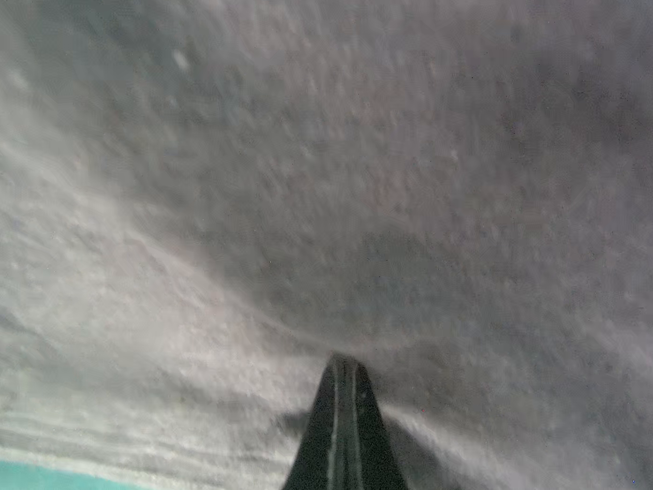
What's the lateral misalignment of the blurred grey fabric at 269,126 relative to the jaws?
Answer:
0.6 inches to the left.
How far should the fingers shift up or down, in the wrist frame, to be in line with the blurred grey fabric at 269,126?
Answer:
2.8 inches up.
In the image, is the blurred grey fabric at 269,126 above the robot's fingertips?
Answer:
Yes.
